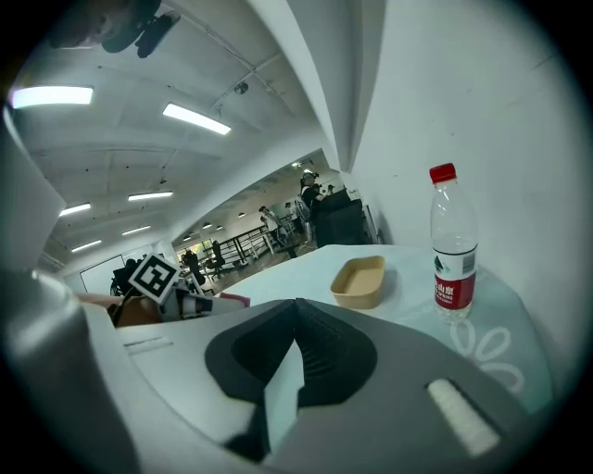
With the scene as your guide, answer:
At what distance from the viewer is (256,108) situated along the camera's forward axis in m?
1.905

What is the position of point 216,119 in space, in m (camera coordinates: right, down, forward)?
(-1.155, -1.657, 1.487)

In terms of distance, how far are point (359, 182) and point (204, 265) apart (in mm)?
4415

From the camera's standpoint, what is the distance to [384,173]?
26.63 inches

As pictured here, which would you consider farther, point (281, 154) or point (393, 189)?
point (281, 154)

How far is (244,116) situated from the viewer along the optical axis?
198.3 centimetres

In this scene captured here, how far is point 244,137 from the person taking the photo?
271.0 centimetres

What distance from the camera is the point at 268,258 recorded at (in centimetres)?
375.0

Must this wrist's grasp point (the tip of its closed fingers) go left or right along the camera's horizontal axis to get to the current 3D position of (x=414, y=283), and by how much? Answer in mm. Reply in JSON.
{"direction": "right", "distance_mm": 257}

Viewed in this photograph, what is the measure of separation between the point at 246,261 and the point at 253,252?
0.432m

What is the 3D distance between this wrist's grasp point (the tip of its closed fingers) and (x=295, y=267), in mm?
548

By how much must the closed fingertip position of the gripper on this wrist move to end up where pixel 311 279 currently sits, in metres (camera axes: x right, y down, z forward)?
(0.057, 0.098, 0.367)

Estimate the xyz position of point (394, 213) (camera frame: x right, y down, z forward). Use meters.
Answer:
(0.616, -0.144, 0.783)

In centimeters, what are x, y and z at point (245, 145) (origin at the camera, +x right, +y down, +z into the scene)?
(-124.0, -214.0, 287.3)

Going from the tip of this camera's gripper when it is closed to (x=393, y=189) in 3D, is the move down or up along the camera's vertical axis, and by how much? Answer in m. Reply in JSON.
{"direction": "up", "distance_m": 0.304}

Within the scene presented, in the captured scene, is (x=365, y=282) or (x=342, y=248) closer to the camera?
(x=365, y=282)

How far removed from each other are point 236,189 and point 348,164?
2707 mm

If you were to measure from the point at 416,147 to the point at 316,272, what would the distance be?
53.5cm

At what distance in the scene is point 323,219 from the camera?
1.250 metres

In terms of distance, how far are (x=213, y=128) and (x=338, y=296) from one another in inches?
100.71

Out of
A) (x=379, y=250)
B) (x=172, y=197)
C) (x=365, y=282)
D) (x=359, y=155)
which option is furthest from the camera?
(x=172, y=197)

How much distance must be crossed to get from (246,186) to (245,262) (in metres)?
2.112

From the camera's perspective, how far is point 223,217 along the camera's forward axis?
4.511m

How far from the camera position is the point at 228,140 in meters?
2.569

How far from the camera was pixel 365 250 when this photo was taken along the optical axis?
0.513m

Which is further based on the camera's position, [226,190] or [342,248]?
[226,190]

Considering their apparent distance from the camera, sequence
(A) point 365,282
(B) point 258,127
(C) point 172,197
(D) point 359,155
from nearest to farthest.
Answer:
1. (A) point 365,282
2. (D) point 359,155
3. (B) point 258,127
4. (C) point 172,197
